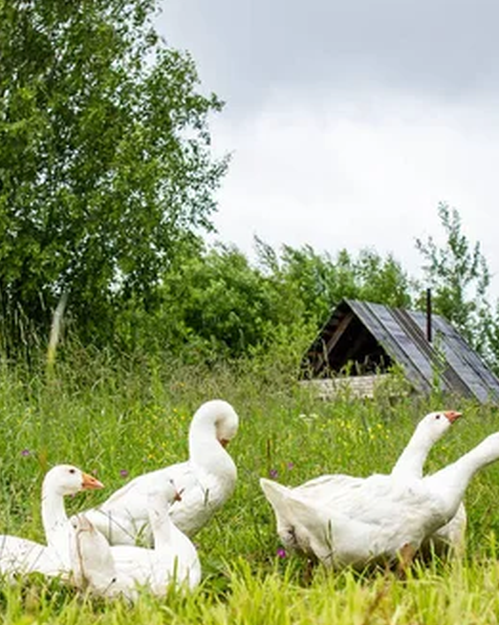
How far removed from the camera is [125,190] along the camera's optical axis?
2075 centimetres

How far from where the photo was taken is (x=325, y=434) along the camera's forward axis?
27.3 feet

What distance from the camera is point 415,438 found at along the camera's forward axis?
521 cm

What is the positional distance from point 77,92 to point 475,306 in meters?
23.5

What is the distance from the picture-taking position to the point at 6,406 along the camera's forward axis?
801 centimetres

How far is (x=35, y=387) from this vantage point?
920cm

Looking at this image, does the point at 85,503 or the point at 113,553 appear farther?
the point at 85,503

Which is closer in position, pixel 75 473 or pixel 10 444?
pixel 75 473

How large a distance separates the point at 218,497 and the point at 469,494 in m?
2.29

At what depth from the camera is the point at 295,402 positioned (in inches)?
367

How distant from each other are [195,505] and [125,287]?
17.7m

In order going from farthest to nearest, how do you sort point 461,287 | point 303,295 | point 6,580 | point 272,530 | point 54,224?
point 303,295
point 461,287
point 54,224
point 272,530
point 6,580

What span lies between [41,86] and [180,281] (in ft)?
55.0

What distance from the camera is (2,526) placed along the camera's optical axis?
17.4ft

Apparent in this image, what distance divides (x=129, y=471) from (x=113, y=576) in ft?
10.1

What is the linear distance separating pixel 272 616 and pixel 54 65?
20.7 m

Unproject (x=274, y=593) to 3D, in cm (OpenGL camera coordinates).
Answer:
(6, -73, -271)

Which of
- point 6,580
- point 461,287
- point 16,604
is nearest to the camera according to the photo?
point 16,604

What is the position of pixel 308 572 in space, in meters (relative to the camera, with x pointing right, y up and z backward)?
(0.28, -1.23, -4.92)

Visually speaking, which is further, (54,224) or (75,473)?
(54,224)

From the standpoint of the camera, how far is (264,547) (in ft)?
18.1

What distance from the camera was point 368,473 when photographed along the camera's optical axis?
7.18m

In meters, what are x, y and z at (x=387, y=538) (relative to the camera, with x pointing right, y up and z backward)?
(0.60, -0.99, -4.59)
